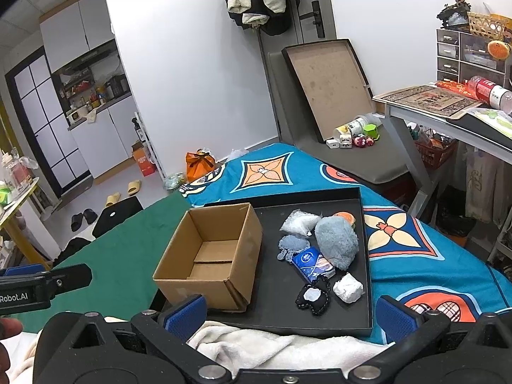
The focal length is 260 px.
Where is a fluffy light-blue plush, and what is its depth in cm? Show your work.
Position in the image: (336, 239)
Endpoints: (318, 222), (354, 257)
Size in the image = sqrt((354 - 318)^2 + (257 - 222)^2) = 50 px
Real size: about 9.1 cm
Distance from the camera = focal length * real size / size in the image = 260 * 9.1 / 50 = 47.3 cm
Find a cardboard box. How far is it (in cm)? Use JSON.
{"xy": [211, 255], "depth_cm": 56.1}
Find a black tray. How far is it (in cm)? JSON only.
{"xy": [272, 311], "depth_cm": 44.7}
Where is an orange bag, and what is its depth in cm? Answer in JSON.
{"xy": [201, 162], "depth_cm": 155.2}
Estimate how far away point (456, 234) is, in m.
0.778
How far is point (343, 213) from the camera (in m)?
0.545
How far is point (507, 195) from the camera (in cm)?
57.9
